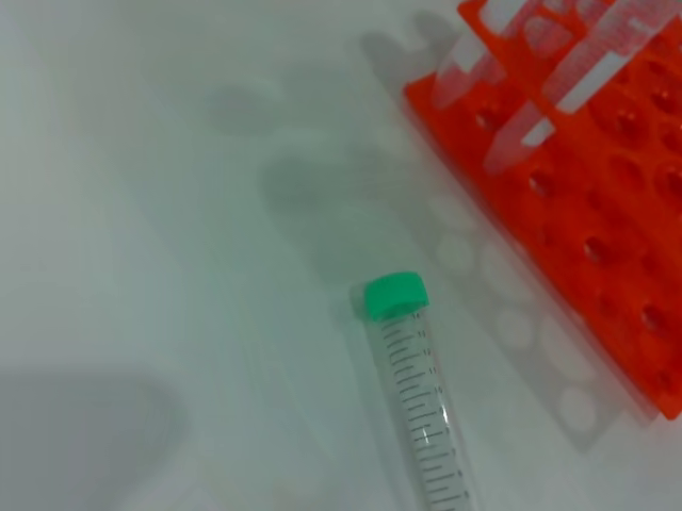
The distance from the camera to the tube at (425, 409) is 20.4cm.
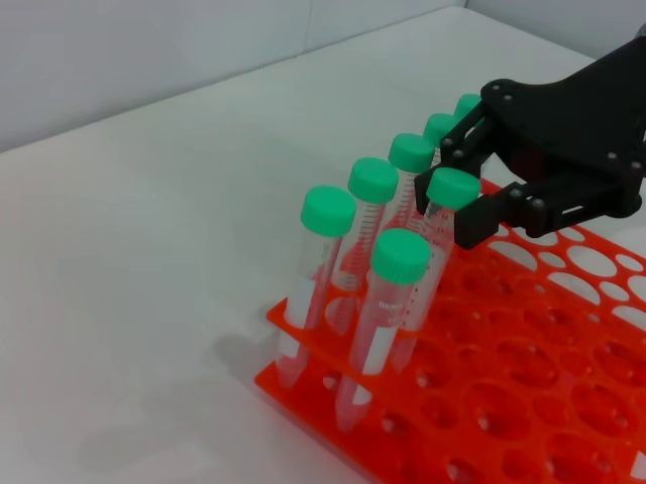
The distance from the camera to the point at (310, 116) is 54.2cm.
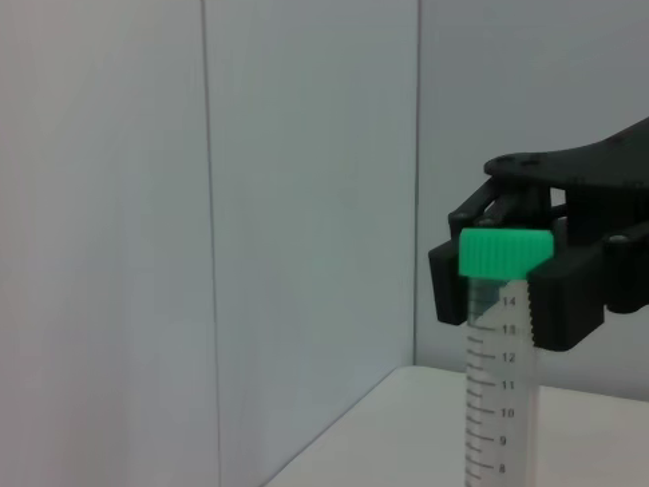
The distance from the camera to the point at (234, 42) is 53.2cm.
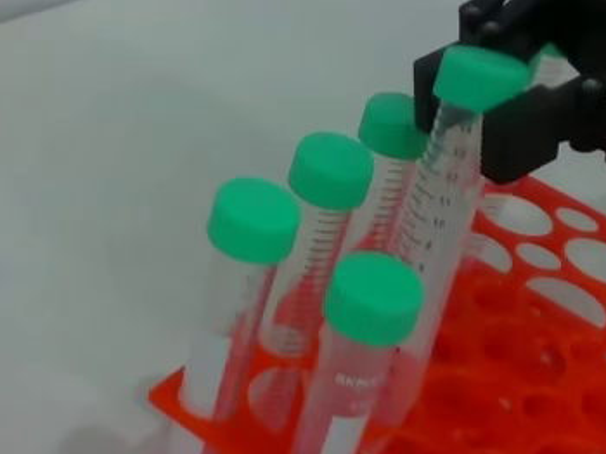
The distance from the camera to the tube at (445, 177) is 27.1cm.
